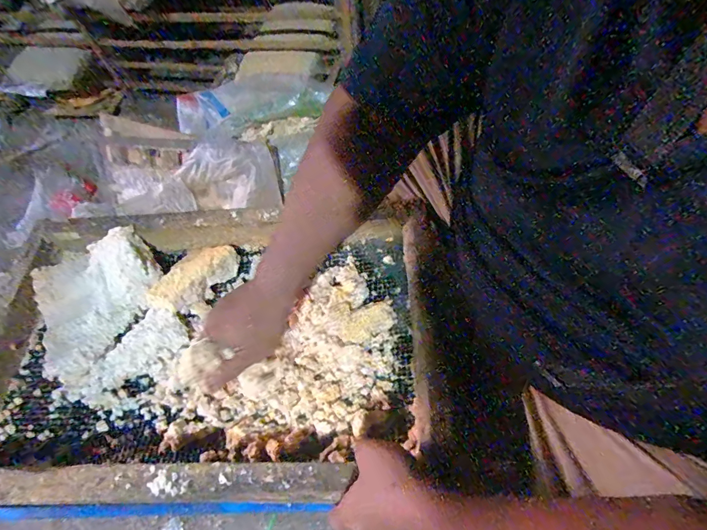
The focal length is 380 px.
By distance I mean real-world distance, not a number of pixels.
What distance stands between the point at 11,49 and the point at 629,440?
176.3cm

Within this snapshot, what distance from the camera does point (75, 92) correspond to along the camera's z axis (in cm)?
122.3

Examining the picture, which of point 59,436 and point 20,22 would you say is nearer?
point 59,436

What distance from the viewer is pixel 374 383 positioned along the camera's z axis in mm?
487

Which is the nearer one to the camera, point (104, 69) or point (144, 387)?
point (144, 387)

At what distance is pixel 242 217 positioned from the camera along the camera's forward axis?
1.879 ft

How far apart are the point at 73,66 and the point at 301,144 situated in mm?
1038

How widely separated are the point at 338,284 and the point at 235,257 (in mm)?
163

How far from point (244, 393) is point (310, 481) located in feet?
0.519

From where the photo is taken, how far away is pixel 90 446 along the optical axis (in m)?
0.480

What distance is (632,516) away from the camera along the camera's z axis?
0.279 m

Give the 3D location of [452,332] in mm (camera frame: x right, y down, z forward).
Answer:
(121, 82, 467)

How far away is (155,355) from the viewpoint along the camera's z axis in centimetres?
52.9

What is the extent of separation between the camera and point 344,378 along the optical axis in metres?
0.495

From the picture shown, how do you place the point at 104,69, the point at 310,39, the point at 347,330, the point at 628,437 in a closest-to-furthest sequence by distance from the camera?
the point at 628,437 < the point at 347,330 < the point at 310,39 < the point at 104,69

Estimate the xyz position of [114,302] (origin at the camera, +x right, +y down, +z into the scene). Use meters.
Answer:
(-0.348, 0.054, 0.558)

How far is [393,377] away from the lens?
1.605 feet

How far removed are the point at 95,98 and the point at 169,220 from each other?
99.3 centimetres

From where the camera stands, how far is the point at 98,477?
1.334 ft

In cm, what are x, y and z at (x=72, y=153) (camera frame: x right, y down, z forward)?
(-98.5, -39.0, 134.2)

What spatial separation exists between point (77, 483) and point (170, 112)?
4.188 feet

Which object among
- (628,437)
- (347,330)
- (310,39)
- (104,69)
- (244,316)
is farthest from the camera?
(104,69)

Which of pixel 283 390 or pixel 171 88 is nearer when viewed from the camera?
pixel 283 390
